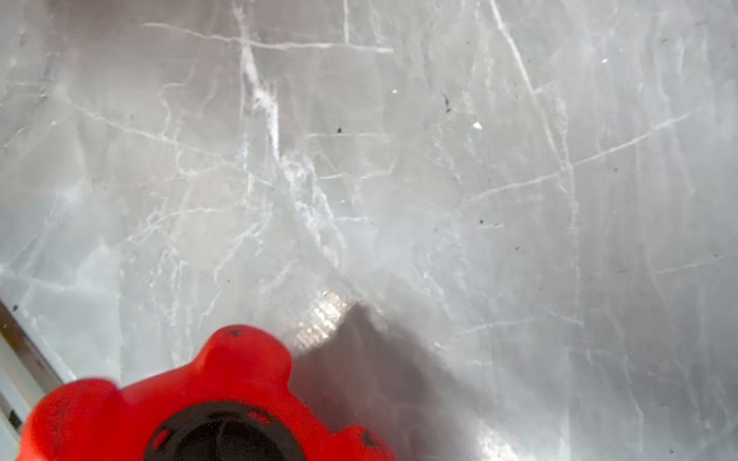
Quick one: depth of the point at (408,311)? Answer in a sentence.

Seen from the camera, the point at (408,311) lies at a depth of 18.0 cm.

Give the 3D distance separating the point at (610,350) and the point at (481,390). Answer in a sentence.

The actual distance between the point at (610,350) and the point at (481,390) is close to 4.6 cm.

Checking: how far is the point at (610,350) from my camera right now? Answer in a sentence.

The distance between the lens and the point at (610,350) is 14.5 cm.

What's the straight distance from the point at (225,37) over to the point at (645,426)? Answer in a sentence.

A string stretched from the point at (225,37) to the point at (645,426) would measure 22.3 cm.

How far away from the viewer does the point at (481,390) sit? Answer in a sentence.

The z-distance from the camera to the point at (481,390) is 16.4 cm.

